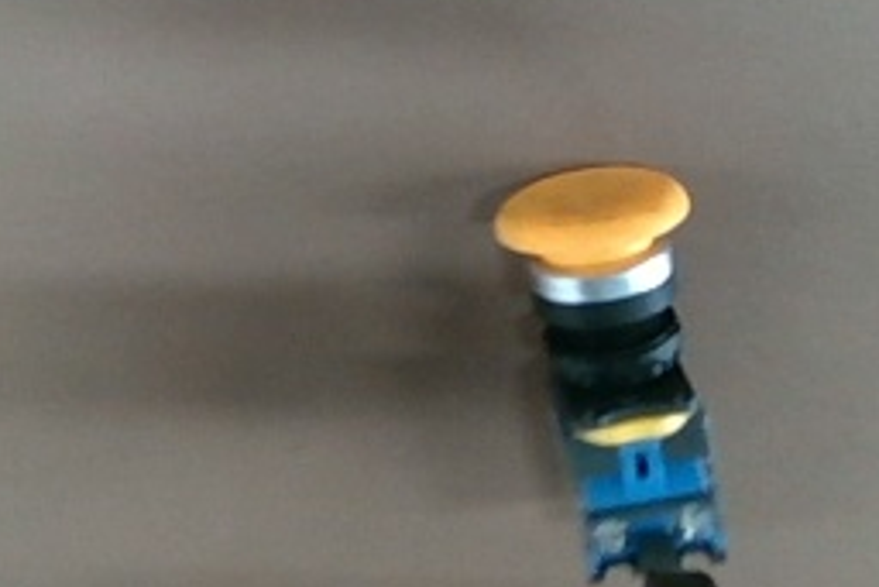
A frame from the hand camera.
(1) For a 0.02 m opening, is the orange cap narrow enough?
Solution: No
